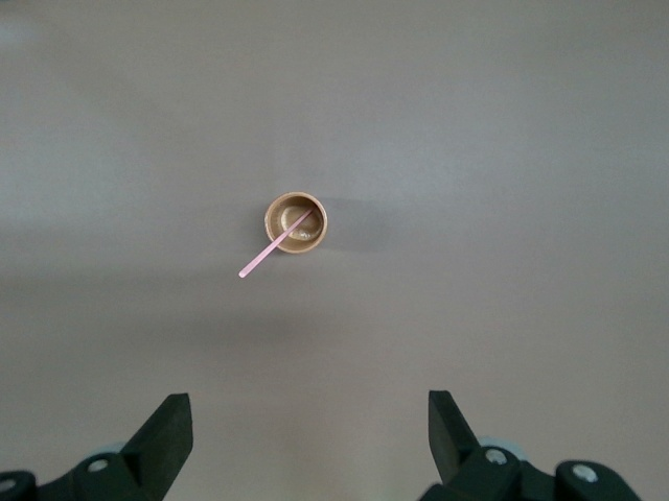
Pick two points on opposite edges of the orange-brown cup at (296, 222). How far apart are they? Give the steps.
Physical span ≈ 9.3 cm
Opposite edges: (264, 222), (326, 222)
Apparent span = 326 − 264 = 62 px
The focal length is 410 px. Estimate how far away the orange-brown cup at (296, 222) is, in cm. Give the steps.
Depth = focal length × physical span ÷ apparent span = 410 × 9.3 ÷ 62 = 61.5 cm
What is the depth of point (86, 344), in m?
0.674
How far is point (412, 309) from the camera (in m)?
0.661
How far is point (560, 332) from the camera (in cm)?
66.1
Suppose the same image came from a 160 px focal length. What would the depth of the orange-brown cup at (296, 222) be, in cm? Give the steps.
Depth = focal length × physical span ÷ apparent span = 160 × 9.3 ÷ 62 = 24.0 cm
